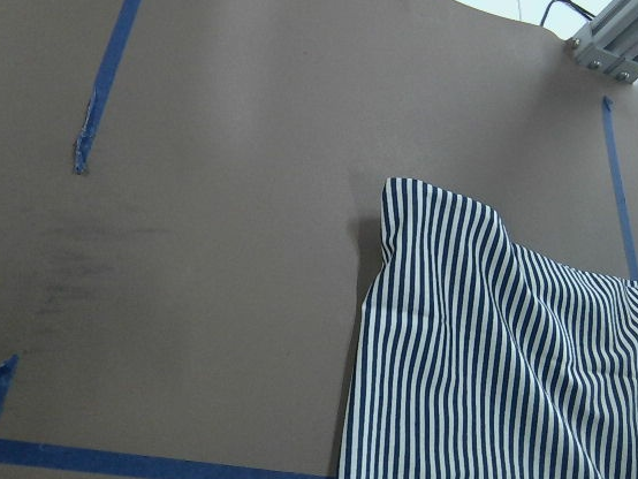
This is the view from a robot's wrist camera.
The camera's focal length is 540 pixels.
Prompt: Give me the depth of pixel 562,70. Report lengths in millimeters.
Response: 484 millimeters

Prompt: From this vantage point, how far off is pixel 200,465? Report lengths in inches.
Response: 10.1 inches

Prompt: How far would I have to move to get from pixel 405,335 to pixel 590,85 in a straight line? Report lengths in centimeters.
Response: 32.9 centimeters

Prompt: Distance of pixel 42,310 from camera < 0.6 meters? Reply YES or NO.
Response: YES

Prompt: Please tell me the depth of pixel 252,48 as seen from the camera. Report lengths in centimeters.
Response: 37.7 centimeters

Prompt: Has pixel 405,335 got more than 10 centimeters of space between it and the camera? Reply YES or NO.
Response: YES

